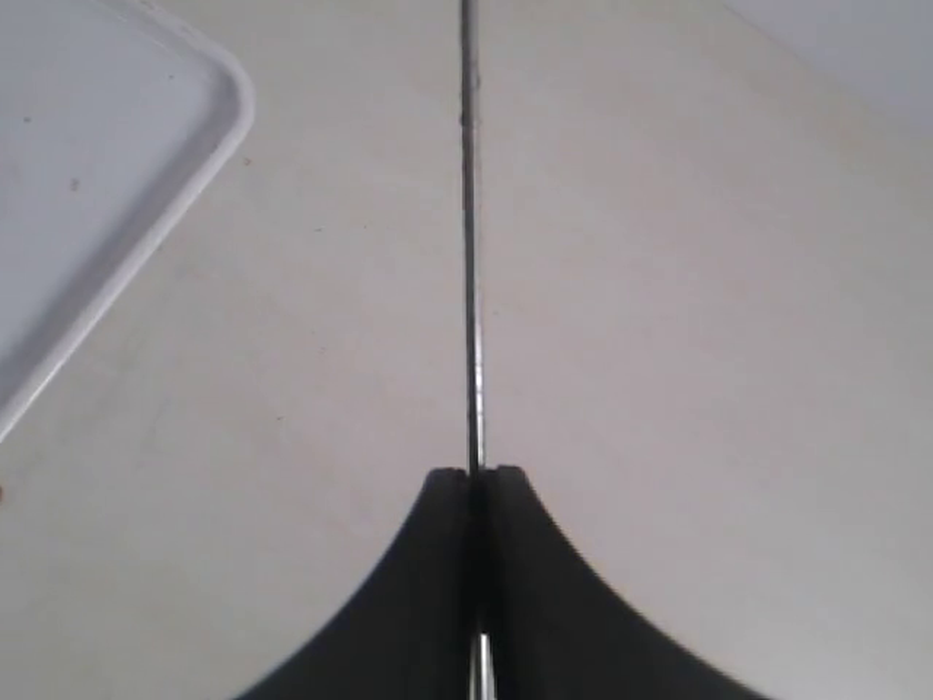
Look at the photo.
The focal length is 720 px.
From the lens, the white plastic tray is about 30.8cm away.
